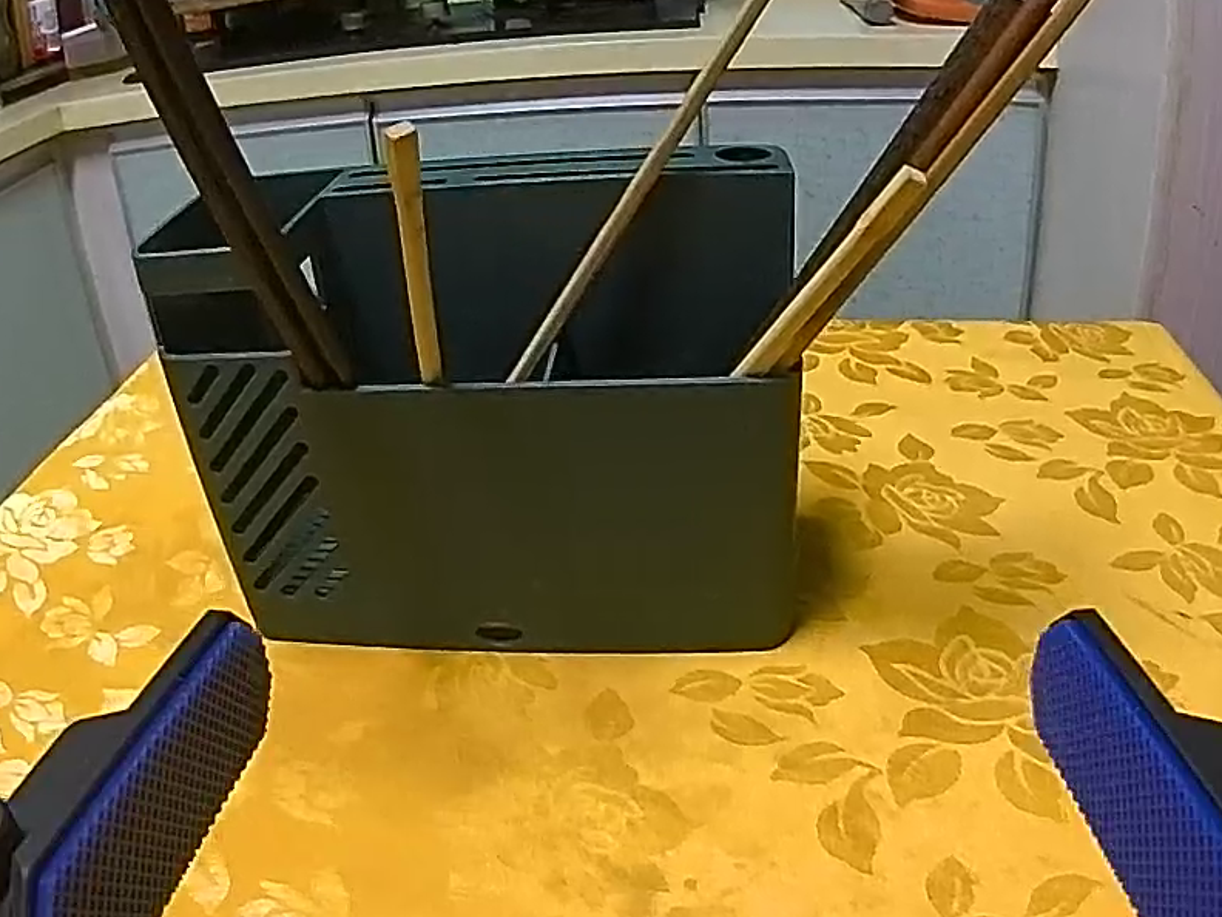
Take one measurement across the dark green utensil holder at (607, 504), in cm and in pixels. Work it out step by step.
Physical size ~ 17.4 cm
Edge pixels: (462, 163), (477, 648)
Size in pixels = sqrt((477 - 462)**2 + (648 - 163)**2) = 485 px
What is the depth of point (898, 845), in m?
0.25
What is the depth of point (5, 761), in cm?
27.7
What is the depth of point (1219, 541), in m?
0.36
